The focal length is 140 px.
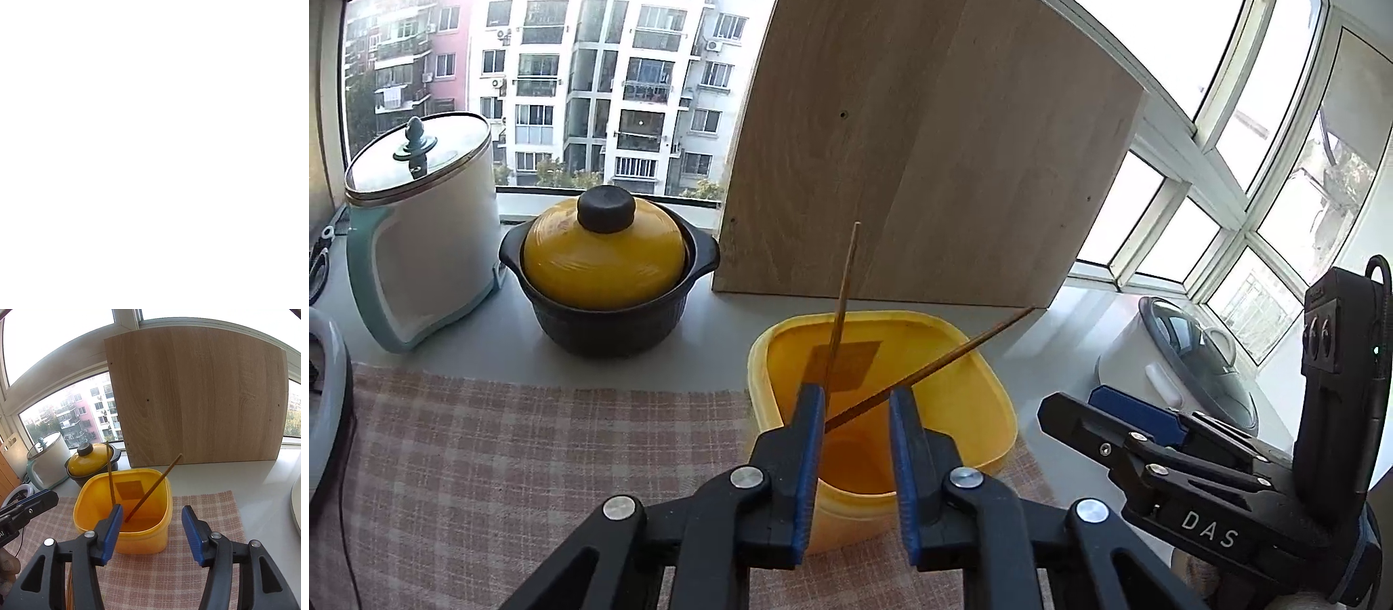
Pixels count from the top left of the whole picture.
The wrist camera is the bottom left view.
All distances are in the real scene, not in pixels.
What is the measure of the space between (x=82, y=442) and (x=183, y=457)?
44.9cm

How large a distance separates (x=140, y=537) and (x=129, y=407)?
0.323 metres

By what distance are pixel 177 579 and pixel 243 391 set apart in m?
0.475

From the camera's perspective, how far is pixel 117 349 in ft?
0.920

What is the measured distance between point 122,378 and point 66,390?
28.7 cm

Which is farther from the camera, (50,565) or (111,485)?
(111,485)

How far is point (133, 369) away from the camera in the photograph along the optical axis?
0.311 metres

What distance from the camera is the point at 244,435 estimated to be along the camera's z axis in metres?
0.365

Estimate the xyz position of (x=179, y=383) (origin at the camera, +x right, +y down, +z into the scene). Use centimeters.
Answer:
(7.1, -19.5, 31.9)

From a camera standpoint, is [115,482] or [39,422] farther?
[39,422]

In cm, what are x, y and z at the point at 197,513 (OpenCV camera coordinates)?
(10.9, 12.2, 30.2)

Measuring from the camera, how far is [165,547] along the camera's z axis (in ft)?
0.802

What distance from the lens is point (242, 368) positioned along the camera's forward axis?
265mm

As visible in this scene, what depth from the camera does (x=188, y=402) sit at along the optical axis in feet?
1.126

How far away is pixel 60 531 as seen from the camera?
0.300 meters

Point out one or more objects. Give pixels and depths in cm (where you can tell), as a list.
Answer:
- wooden board [197, 402]: 33.9 cm
- yellow tub [163, 531]

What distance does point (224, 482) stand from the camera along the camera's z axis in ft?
1.175
